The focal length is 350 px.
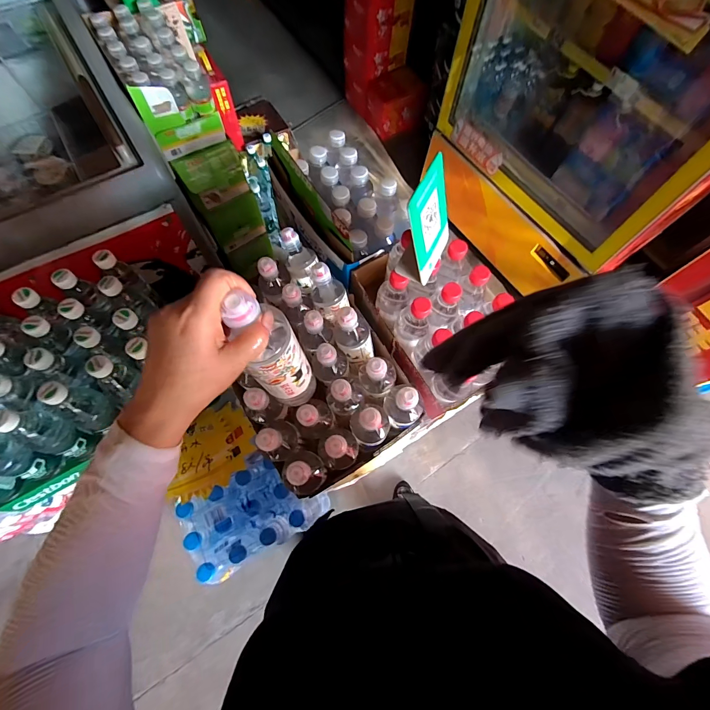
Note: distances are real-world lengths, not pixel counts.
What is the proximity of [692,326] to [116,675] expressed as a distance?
4.497 ft

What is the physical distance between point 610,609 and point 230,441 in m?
0.652

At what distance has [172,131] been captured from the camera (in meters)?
0.986

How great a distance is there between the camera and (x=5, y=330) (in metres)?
0.629

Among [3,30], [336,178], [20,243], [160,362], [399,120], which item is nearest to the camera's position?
[160,362]

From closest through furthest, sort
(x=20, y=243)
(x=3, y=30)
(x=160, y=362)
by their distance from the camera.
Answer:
(x=160, y=362), (x=20, y=243), (x=3, y=30)

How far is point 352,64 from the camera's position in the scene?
6.451 feet

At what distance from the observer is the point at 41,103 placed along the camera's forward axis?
1100mm

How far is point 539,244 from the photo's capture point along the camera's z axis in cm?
135.6

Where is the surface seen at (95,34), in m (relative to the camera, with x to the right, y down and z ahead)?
(-0.712, -0.879, 0.947)

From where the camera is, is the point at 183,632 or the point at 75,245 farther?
the point at 183,632

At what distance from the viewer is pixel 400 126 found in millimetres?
2068

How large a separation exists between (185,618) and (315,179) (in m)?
1.503

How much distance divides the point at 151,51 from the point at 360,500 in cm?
154.6

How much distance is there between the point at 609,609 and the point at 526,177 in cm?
147.9

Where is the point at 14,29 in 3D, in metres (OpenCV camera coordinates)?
(-1.051, -1.006, 1.066)

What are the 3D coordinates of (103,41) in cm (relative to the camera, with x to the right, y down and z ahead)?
(-67.9, -84.7, 93.4)

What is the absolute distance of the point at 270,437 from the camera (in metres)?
0.504

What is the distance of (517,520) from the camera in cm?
128.3

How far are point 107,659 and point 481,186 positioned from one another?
1704mm

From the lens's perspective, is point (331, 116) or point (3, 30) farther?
point (331, 116)

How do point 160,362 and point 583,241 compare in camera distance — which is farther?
point 583,241

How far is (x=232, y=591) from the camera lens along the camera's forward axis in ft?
4.378
